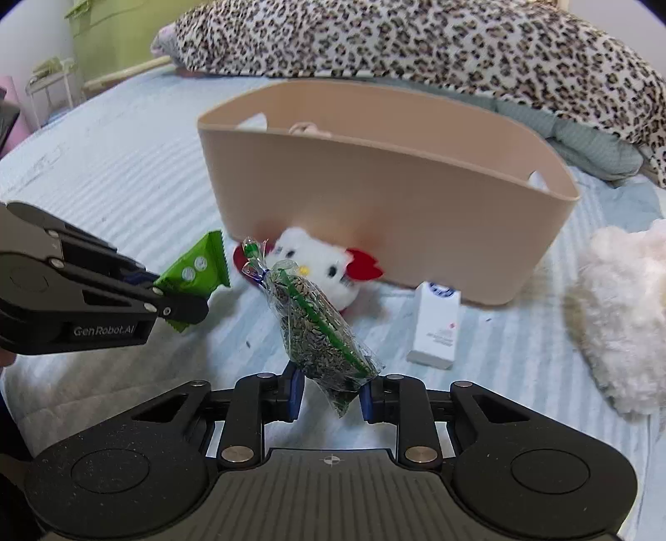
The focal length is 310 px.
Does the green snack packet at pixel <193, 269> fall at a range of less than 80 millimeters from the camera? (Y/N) N
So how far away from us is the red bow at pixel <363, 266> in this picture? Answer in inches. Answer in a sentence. The camera is separated from the red bow at pixel <363, 266> by 7.7 inches.
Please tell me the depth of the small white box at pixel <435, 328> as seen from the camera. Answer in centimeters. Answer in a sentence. The camera is separated from the small white box at pixel <435, 328> by 20.6 centimeters.
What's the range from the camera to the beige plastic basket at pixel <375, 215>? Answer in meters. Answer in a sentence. From the lens, the beige plastic basket at pixel <375, 215> is about 0.197 meters away.
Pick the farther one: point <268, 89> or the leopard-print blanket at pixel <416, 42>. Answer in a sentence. Of the two, point <268, 89> and the leopard-print blanket at pixel <416, 42>, the farther is the leopard-print blanket at pixel <416, 42>.
